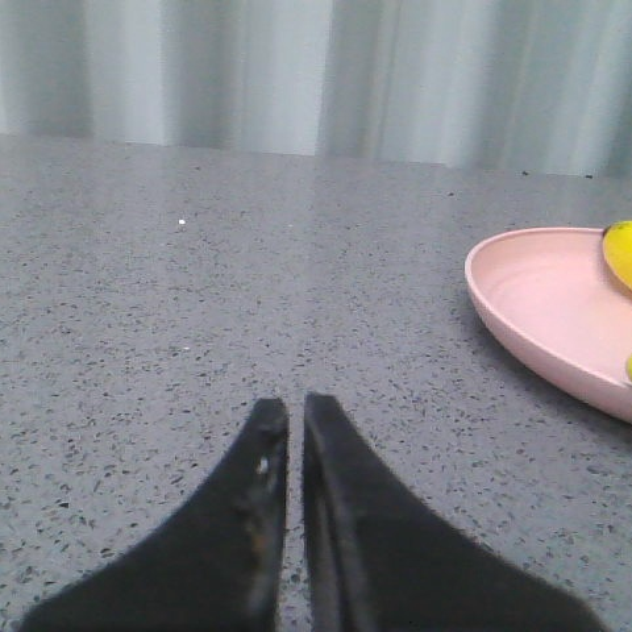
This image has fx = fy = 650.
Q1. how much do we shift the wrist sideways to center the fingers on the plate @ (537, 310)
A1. Probably 13.3 centimetres to the right.

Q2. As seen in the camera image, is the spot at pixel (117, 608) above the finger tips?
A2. No.

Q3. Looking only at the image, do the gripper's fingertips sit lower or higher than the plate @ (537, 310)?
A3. The gripper's fingertips are lower in the image.

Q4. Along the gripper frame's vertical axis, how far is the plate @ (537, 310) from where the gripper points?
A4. Go 6.0 centimetres down.

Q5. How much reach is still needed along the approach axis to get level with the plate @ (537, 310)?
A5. That'd be 22.1 centimetres.

